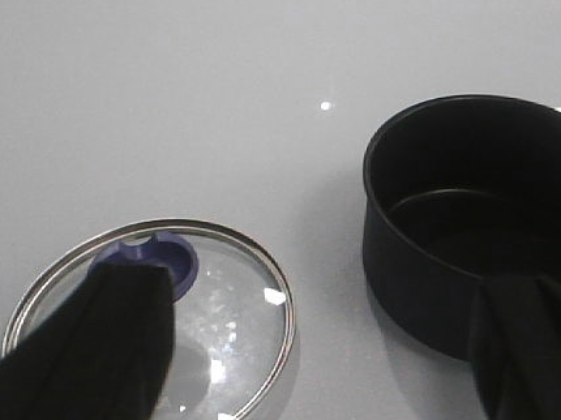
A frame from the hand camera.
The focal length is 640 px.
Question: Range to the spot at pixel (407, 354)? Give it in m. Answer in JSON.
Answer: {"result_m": 0.390}

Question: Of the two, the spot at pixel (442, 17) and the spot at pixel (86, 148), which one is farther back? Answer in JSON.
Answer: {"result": "spot at pixel (442, 17)"}

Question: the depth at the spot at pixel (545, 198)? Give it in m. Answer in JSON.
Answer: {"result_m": 0.438}

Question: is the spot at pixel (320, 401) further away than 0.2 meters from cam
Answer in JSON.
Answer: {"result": true}

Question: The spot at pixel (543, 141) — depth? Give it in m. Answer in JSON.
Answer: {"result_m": 0.419}

